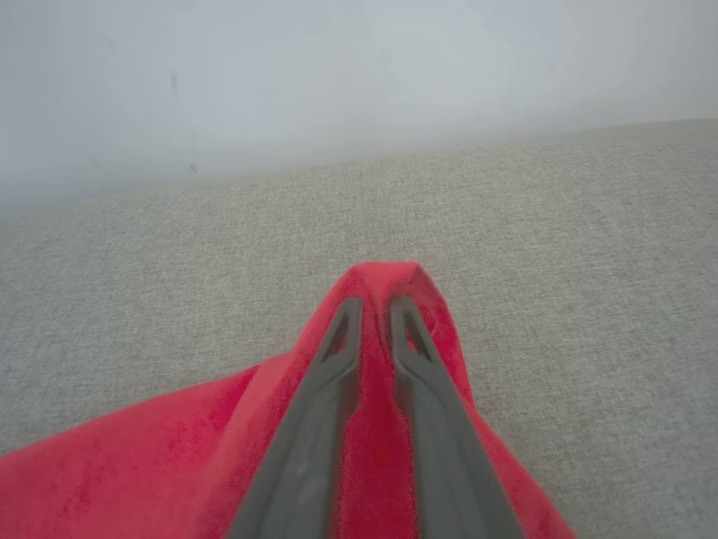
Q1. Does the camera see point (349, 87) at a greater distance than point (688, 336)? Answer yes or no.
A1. yes

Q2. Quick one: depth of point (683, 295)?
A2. 0.155 m

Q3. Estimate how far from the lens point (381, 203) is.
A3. 0.226 m

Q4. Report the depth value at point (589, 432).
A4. 0.126 m

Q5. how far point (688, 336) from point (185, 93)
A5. 0.384 m

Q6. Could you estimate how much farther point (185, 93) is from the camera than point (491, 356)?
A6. 0.175 m

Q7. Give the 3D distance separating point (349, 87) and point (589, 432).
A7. 0.311 m

